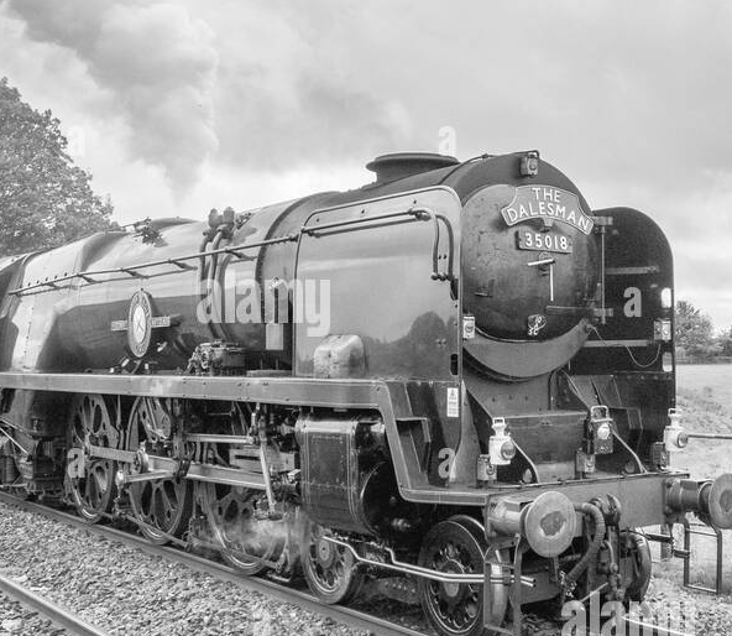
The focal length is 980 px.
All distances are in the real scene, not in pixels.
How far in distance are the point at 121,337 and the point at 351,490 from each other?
16.5ft

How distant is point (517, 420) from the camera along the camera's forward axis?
766cm

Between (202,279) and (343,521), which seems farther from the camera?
(202,279)

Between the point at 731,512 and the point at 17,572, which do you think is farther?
the point at 17,572

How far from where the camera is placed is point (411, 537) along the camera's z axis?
794 centimetres

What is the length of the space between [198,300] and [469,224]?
3.68 m

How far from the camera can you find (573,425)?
319 inches

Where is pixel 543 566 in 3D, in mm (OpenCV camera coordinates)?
(1352, 1916, 7643)

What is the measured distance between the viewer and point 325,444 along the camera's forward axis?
7.53m

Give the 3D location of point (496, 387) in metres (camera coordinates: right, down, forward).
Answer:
(1.00, 0.55, 7.76)

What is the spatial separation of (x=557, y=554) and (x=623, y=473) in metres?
1.70

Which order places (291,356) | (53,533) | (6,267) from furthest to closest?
(6,267), (53,533), (291,356)

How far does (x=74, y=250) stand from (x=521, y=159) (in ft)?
24.9

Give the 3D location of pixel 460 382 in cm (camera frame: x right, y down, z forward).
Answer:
(65, 46, 696)

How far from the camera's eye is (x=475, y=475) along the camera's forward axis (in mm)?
7172

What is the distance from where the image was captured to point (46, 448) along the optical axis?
43.3 ft

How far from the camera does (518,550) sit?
6794 mm

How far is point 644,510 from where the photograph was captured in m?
7.79

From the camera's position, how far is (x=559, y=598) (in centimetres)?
820

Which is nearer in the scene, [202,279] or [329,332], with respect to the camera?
[329,332]

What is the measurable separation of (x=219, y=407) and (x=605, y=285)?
3847 millimetres

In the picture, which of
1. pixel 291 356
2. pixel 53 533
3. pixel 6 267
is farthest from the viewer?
pixel 6 267

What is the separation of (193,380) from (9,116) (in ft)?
95.0
